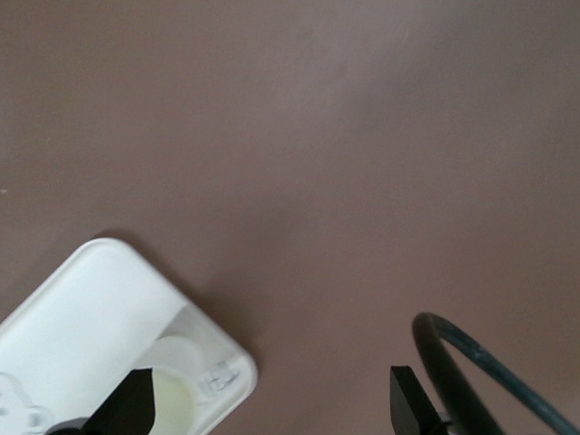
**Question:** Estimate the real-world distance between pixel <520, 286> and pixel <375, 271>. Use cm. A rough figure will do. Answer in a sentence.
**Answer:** From pixel <520, 286> to pixel <375, 271> it is 16cm.

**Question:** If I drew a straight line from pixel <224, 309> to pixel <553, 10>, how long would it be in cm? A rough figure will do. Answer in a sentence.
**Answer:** The distance separating pixel <224, 309> and pixel <553, 10> is roughly 43cm.

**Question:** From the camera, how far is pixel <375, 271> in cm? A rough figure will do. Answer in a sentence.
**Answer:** Pixel <375, 271> sits 41cm from the camera.

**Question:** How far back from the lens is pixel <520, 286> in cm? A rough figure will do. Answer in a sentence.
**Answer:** By my estimate, pixel <520, 286> is 42cm from the camera.

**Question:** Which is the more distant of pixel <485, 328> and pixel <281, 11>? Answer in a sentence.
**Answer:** Of pixel <485, 328> and pixel <281, 11>, the one with the larger depth is pixel <485, 328>.

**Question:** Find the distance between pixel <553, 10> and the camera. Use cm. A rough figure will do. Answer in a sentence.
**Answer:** Pixel <553, 10> is at a depth of 38cm.

